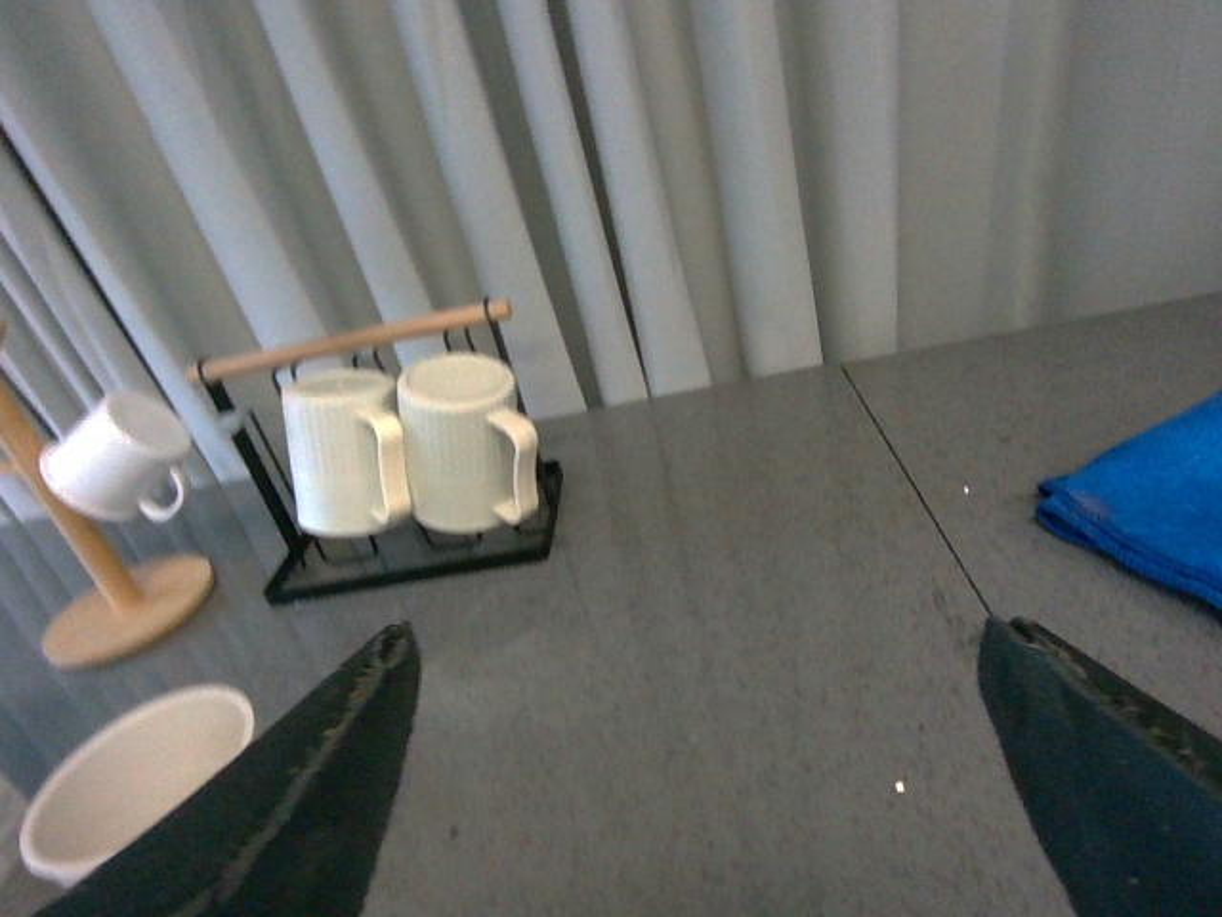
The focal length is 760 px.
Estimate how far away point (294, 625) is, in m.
0.541
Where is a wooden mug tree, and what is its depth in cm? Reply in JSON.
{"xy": [134, 606], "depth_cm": 59.1}
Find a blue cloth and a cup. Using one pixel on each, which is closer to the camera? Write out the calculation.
Blue cloth: pixel (1142, 505), depth ≈ 42.3 cm
Cup: pixel (472, 449), depth ≈ 47.0 cm
Compare the depths: 42.3 < 47.0
Closer: blue cloth
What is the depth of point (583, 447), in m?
0.687
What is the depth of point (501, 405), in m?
0.468
